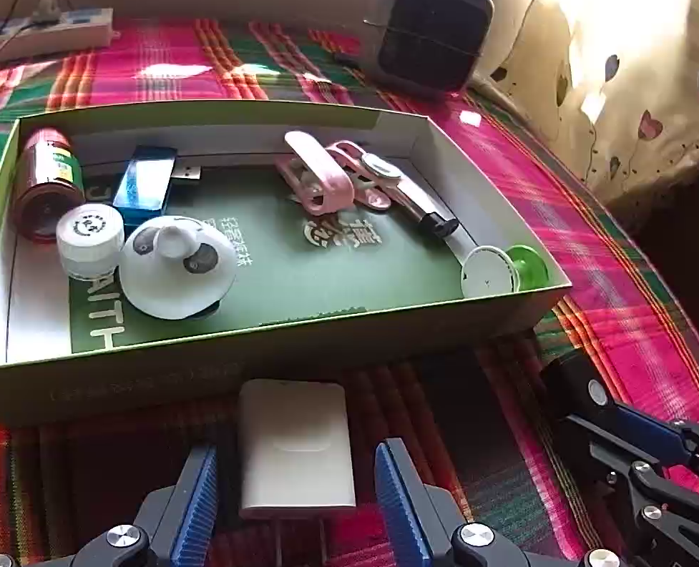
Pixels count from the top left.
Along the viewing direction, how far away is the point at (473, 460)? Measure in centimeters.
The camera is 15.4 cm from the point at (473, 460).
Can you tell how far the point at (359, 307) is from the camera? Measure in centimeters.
I'd say 18.3 cm.
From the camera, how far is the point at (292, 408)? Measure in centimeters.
Depth: 12.3 cm.
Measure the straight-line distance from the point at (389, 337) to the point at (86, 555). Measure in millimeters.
About 116 mm apart.
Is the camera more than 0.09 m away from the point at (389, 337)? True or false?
True.
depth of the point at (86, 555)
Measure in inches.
Somewhere near 2.3 in.
